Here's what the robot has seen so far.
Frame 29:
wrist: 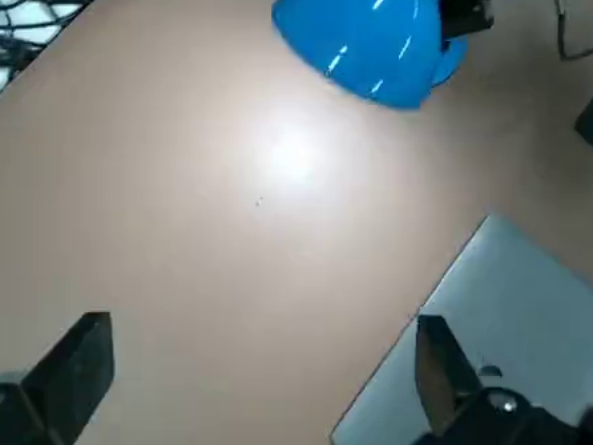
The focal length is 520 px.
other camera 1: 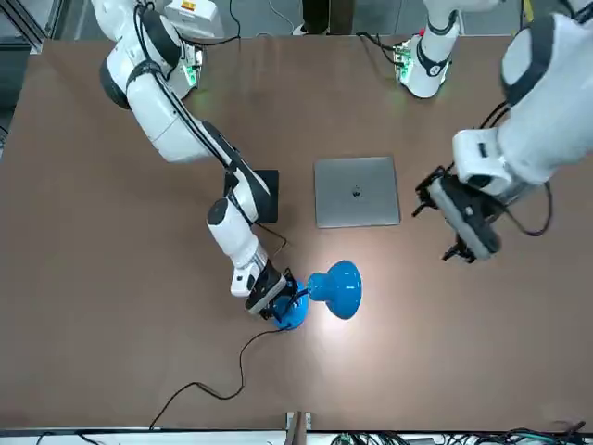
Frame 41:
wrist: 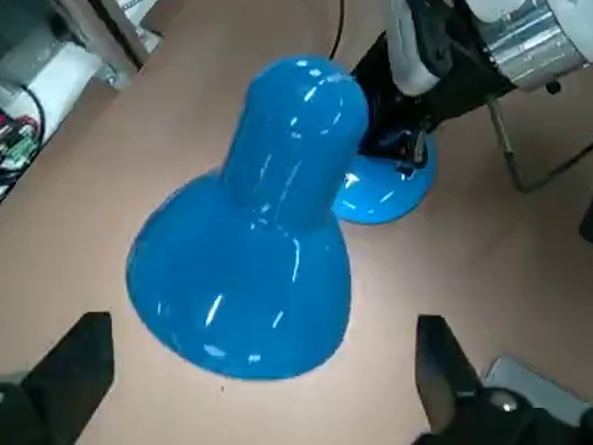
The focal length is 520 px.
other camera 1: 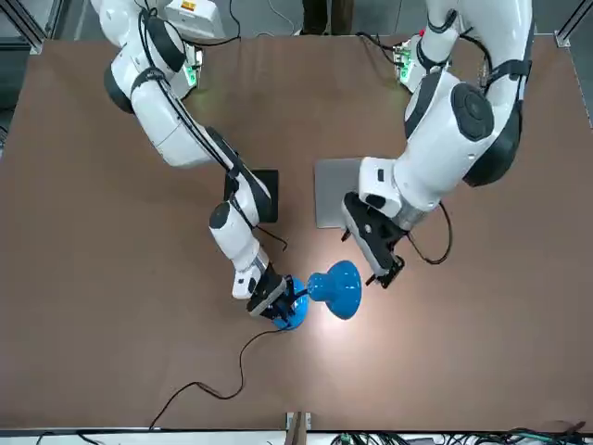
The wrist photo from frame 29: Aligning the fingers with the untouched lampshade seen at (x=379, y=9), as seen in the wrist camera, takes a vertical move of 11.3 centimetres up.
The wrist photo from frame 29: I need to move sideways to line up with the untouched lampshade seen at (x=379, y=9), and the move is 5.2 centimetres to the right.
